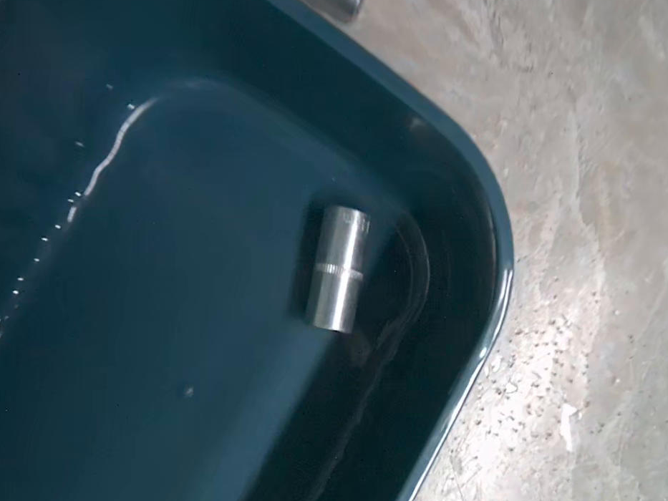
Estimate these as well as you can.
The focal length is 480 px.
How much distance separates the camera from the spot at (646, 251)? 22.0 cm
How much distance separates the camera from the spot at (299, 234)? 21.0 cm
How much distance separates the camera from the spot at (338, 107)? 18.5 cm
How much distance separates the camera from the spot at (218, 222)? 21.0 cm
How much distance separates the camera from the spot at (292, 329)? 20.7 cm
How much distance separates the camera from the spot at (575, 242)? 21.8 cm
